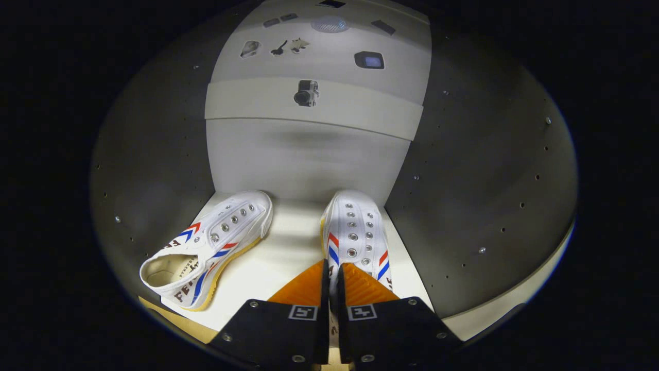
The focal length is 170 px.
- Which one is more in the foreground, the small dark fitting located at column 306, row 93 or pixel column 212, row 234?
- Out of the small dark fitting located at column 306, row 93 and pixel column 212, row 234, closest to the camera is pixel column 212, row 234.
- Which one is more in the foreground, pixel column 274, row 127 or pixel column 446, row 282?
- Out of pixel column 274, row 127 and pixel column 446, row 282, closest to the camera is pixel column 446, row 282.
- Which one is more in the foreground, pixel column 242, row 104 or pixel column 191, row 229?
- Out of pixel column 242, row 104 and pixel column 191, row 229, closest to the camera is pixel column 191, row 229.
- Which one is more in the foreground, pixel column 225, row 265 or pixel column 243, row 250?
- Out of pixel column 225, row 265 and pixel column 243, row 250, closest to the camera is pixel column 225, row 265.
